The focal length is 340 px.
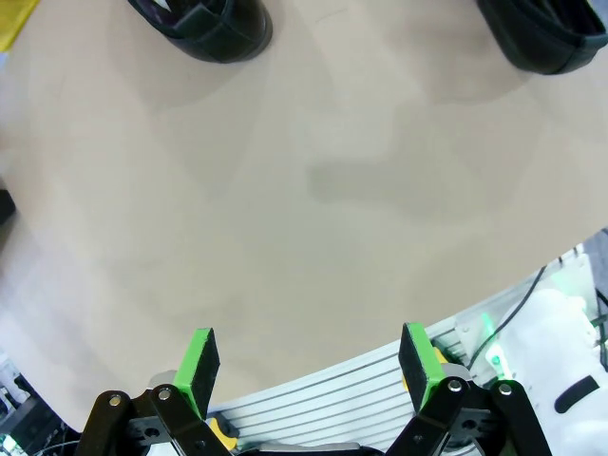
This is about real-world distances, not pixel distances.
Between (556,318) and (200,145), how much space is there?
0.491m

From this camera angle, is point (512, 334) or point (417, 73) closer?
point (417, 73)

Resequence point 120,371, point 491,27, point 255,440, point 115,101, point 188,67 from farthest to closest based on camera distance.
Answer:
point 255,440 → point 120,371 → point 115,101 → point 188,67 → point 491,27

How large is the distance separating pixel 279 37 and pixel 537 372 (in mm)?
471

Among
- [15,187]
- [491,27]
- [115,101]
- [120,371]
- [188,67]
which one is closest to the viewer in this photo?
[491,27]

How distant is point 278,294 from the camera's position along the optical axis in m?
0.354

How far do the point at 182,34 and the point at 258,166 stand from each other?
5.63 inches

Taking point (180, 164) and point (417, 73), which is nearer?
point (417, 73)

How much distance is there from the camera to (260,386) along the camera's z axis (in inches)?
16.30

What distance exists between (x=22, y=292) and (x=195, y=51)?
54.7 cm

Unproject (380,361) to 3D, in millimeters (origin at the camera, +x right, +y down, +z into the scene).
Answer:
(125, 208, 531)

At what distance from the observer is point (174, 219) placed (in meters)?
0.344

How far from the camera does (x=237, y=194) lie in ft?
1.053

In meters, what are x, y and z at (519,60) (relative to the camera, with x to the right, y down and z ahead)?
(0.175, -0.142, 0.216)

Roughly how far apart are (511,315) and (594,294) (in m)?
0.160

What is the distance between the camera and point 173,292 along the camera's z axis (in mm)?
381

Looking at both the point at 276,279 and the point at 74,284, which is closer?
the point at 276,279

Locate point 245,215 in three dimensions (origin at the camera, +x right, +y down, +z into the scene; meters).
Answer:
(-0.056, -0.019, 0.328)

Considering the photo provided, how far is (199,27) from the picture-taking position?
184mm

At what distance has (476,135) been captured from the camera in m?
0.261

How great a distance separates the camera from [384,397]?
0.557 metres

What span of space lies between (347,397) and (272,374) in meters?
0.238

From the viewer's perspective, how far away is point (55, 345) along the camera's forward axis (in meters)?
0.494
